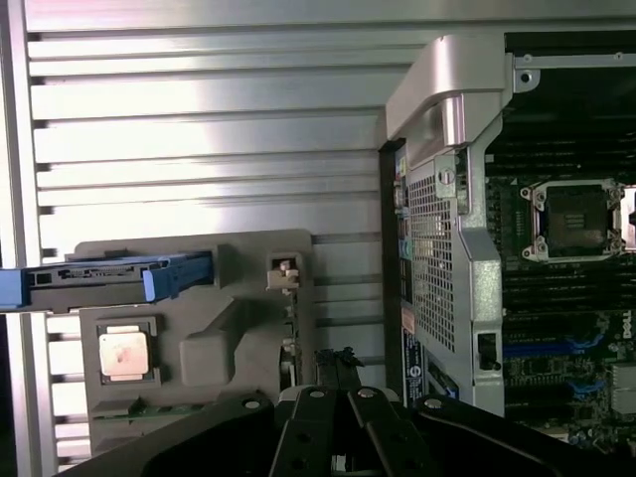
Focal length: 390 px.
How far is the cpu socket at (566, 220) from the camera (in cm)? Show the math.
Actual size ≈ 8.2 cm
Opposite edges: (532, 222), (620, 219)
Apparent size = √((620 − 532)² + (222 − 219)²) = 88 px
Distance = focal length × actual size / apparent size = 390 × 8.2 / 88 = 36.3 cm
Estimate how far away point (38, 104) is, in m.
0.363
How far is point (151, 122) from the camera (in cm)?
36.6
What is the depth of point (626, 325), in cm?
36.4
